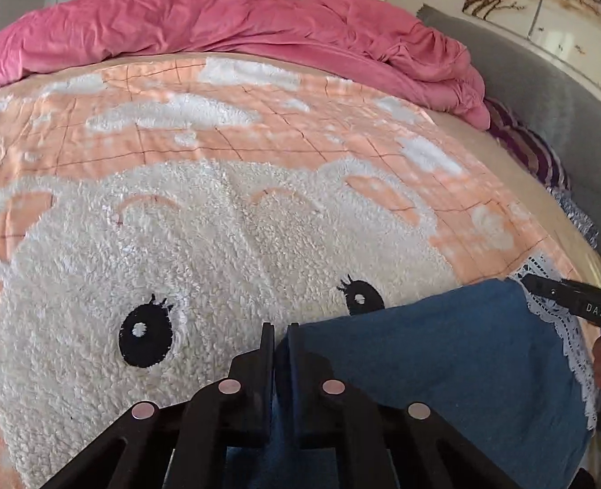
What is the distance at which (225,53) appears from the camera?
0.499 metres

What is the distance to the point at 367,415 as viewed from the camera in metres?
0.061

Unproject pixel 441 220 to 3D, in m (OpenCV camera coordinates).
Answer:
(0.132, -0.025, 0.236)

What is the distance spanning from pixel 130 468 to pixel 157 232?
0.125 metres

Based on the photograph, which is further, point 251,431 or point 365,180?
point 365,180

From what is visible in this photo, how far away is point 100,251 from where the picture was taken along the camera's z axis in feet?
0.396

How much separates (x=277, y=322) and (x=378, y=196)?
0.477ft

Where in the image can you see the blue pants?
(440, 364)

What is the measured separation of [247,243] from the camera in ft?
0.504

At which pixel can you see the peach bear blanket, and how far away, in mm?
(202,255), 139 mm

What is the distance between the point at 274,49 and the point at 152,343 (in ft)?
2.110

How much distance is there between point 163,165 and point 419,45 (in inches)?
31.69

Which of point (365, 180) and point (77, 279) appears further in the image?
point (365, 180)

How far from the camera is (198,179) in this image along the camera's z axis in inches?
7.03

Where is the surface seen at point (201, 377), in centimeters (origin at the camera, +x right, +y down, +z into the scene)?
(-4.0, 5.5, 10.0)

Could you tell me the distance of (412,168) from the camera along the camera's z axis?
0.290m

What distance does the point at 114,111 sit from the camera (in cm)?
21.9

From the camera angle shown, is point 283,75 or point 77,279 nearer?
point 77,279

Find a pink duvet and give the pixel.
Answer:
[202,25]

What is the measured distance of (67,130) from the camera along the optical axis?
181mm
